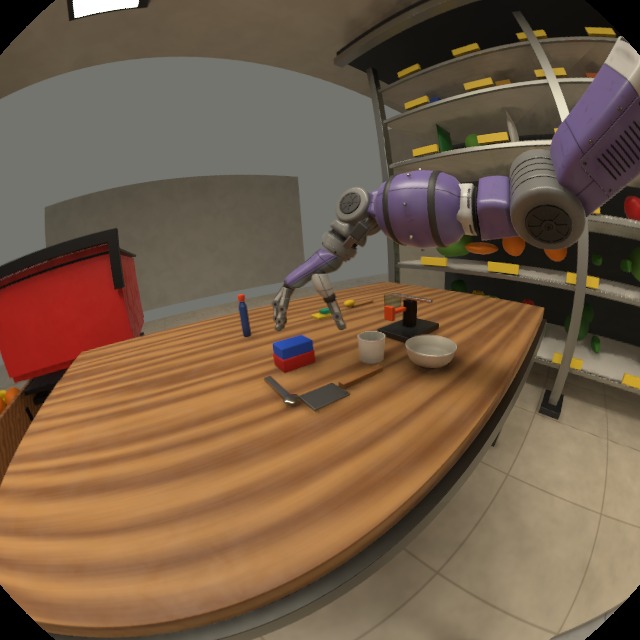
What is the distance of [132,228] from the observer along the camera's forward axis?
15.522 feet

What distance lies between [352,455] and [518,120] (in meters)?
2.544

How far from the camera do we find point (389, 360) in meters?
0.532

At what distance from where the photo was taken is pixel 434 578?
45.5 centimetres

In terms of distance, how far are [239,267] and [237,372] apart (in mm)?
6675

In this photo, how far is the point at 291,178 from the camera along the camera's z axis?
692.6 cm

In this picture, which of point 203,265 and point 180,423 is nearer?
point 180,423

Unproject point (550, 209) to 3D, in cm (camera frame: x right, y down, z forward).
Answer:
(22.6, -10.8, 15.3)

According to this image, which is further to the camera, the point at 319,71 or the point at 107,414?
the point at 319,71

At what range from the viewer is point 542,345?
129.4cm

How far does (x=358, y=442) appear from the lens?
0.308 m

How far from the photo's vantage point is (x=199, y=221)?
5731 mm

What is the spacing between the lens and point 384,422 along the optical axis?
1.120 ft

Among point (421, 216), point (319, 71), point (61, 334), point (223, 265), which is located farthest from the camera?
point (223, 265)

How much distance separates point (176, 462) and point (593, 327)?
9.456ft

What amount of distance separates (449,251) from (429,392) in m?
1.817

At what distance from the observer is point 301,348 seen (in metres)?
0.527

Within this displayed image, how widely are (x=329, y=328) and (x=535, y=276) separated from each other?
1.387 m

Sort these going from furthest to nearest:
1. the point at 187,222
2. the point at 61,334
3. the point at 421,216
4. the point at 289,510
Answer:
the point at 187,222 > the point at 61,334 > the point at 421,216 > the point at 289,510

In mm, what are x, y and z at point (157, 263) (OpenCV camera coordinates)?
(-4134, -1437, 5333)

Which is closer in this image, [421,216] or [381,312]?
[421,216]

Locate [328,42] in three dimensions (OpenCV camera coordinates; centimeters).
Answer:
(8.6, -282.2, 140.5)

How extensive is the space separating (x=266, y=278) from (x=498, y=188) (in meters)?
7.309
